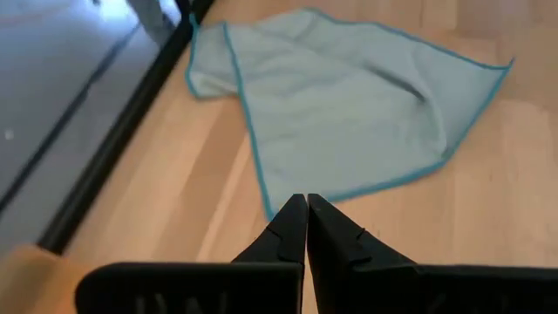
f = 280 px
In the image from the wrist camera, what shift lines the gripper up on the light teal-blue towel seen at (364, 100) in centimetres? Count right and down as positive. [8.9, -0.7]
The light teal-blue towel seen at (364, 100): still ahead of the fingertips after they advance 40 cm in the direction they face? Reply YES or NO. NO
